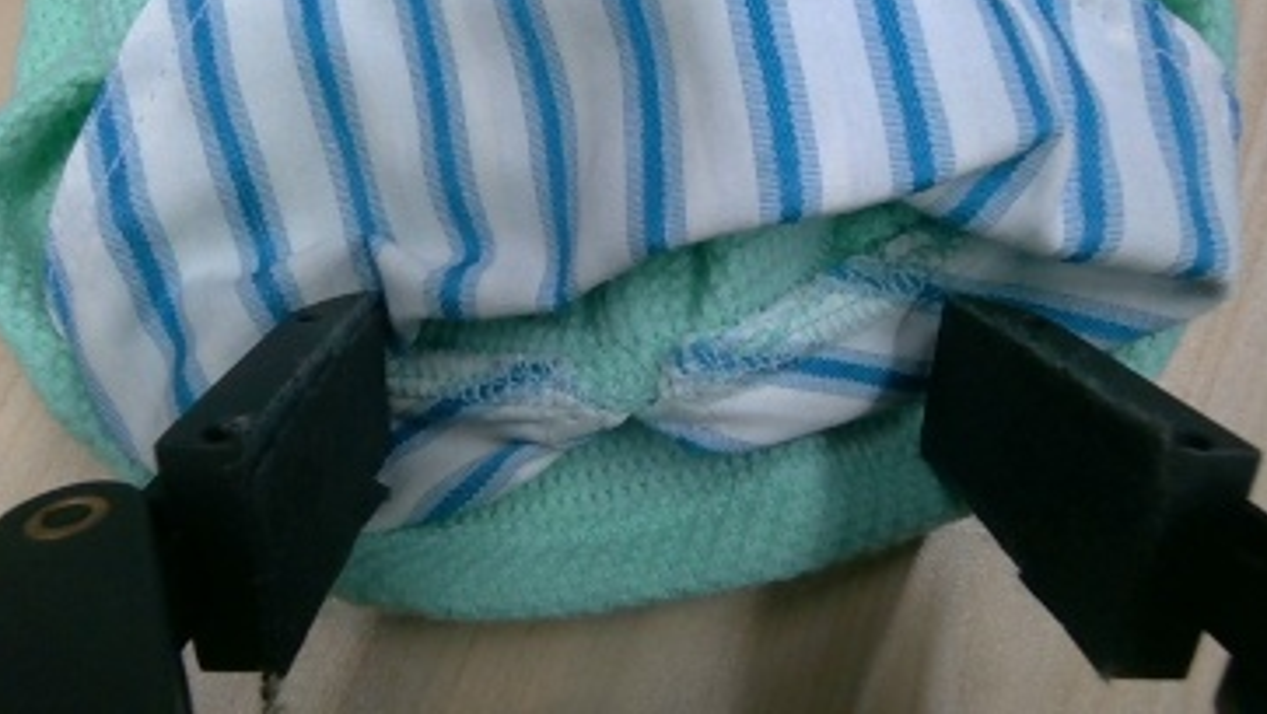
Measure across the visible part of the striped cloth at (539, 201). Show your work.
Real size ~ 12.6 cm
Endpoints: (57, 201), (1233, 201)
Apparent size = 1233 - 57 = 1176 px
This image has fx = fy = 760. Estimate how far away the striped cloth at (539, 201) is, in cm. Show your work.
Depth = focal length * real size / apparent size = 760 * 12.6 / 1176 = 8.1 cm
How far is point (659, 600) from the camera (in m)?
0.097
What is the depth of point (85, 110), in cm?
9.8
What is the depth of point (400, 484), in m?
0.089
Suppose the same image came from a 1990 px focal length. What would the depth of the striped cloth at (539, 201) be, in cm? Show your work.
Depth = focal length * real size / apparent size = 1990 * 12.6 / 1176 = 21.3 cm
